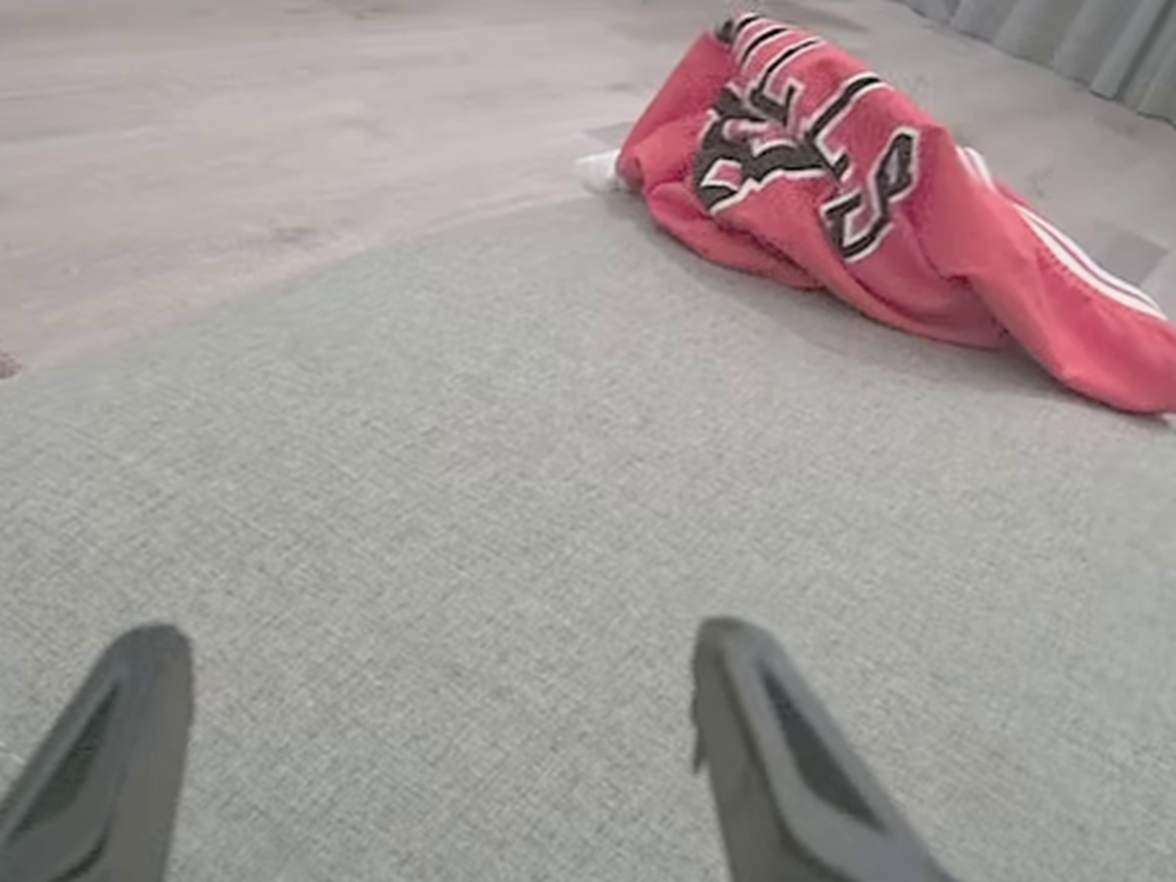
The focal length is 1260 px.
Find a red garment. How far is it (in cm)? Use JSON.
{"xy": [808, 179], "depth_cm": 44.0}
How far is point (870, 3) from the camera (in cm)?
353.2
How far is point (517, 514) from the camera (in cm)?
30.3
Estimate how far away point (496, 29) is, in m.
2.159
